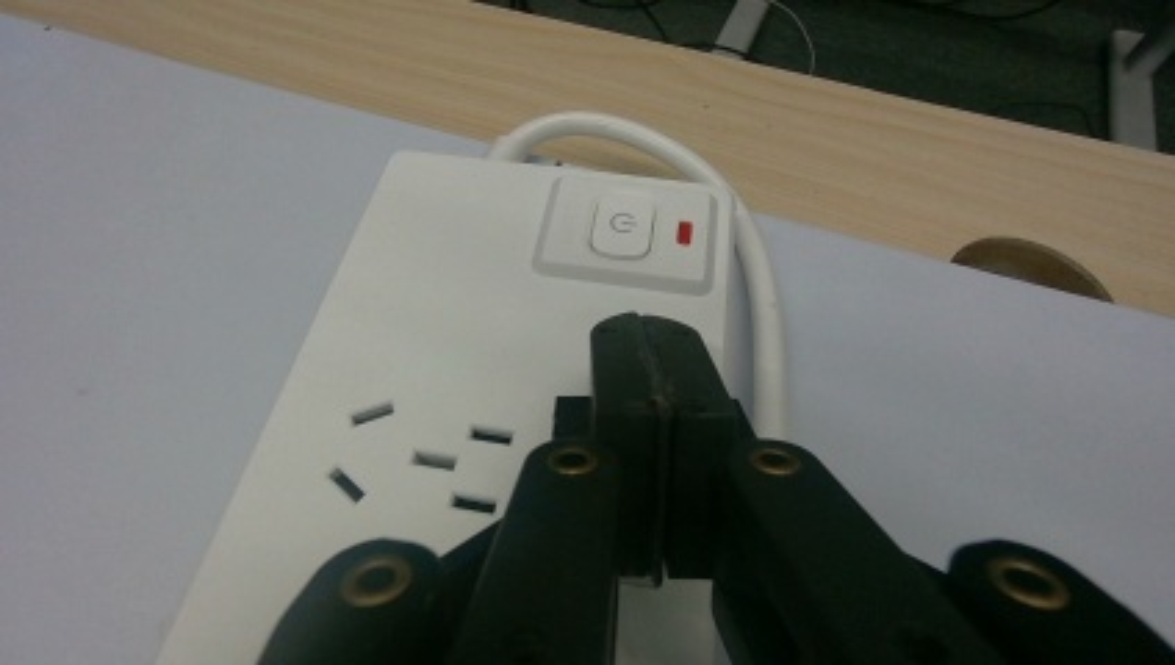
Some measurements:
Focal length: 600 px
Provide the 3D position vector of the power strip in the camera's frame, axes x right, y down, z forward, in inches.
-0.7, -0.7, 5.2
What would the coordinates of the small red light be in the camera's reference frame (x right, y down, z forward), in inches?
0.8, -0.9, 5.3
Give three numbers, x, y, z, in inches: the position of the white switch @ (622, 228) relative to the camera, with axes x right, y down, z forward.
0.3, -0.9, 5.2
